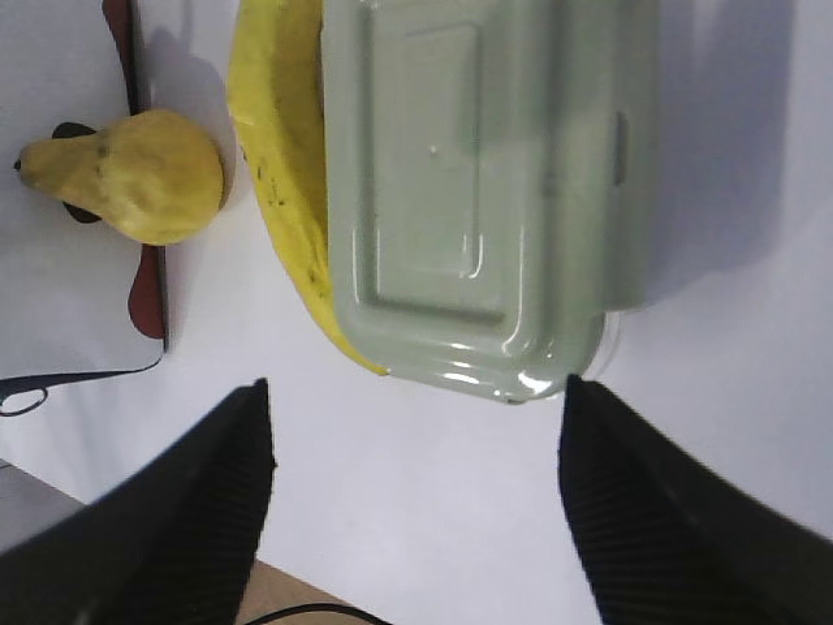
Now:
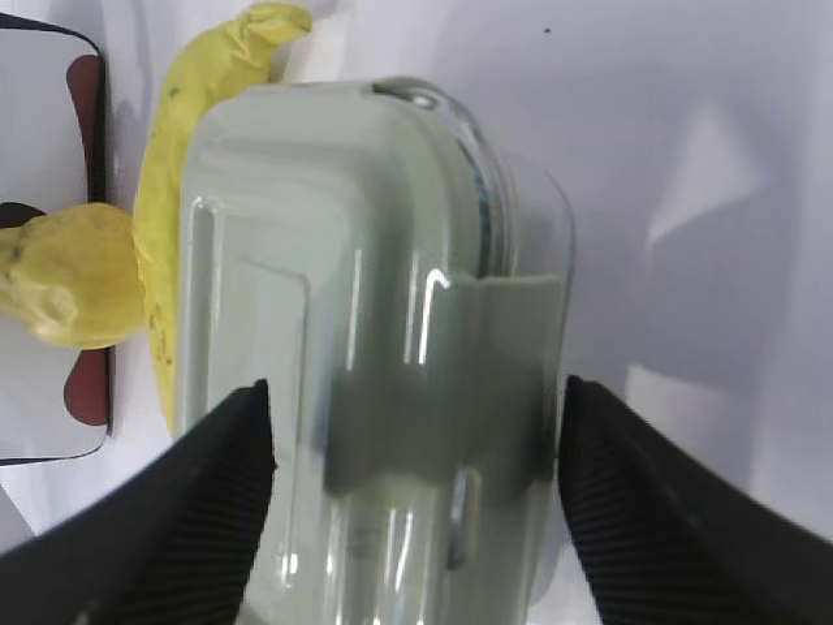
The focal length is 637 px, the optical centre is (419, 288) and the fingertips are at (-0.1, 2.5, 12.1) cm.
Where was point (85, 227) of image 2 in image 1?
[161, 124]
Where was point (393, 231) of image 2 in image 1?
out of view
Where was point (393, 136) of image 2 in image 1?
out of view
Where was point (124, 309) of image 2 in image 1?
[201, 196]
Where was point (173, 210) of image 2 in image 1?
[270, 72]
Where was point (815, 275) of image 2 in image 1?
out of view
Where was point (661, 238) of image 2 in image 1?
out of view
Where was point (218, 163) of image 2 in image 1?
out of view
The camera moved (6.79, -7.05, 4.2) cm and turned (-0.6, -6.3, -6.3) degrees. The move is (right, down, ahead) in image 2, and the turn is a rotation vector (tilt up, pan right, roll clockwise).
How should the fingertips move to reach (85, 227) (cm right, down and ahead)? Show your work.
In image 1: (161, 124)
Lens distortion: small
With the camera's turn undone = (161, 124) rotated by (0.6, 6.3, 6.3) degrees = (258, 100)
Shift in x = 258 - 85 = 173 px
Pixels from centre = 258 - 419 = -161 px
Depth = (focal length * move right - pixels from centre * move ahead) / shift = (637 * 6.79 - (-161) * 4.2) / 173 = (4325.23 - (-676.2)) / 173 = 5001.43 / 173 = 28.9 cm
Right of the camera = (x - centre x) * depth / focal length = (85 - 419) * 28.9 / 637 = -15.2 cm
Down from the camera = (y - centre y) * depth / focal length = (227 - 288) * 28.9 / 637 = -2.8 cm
Offset = (right, down, depth) - fingertips = (-15.2, -2.8, 28.9) - (-0.1, 2.5, 12.1) = (-15.1, -5.3, 16.8) cm
Would the fingertips close on that exact spot? no
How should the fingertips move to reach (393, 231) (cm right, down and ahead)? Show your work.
In image 1: out of view, so can't triangulate
Estimated depth ~ 10.9 cm
Right of the camera = (x - centre x) * depth / focal length = (393 - 419) * 10.9 / 637 = -0.4 cm
Down from the camera = (y - centre y) * depth / focal length = (231 - 288) * 10.9 / 637 = -1.0 cm
Offset = (right, down, depth) - fingertips = (-0.4, -1.0, 10.9) - (-0.1, 2.5, 12.1) = (-0.3, -3.5, -1.2) cm
Would the fingertips close on that exact spot? no
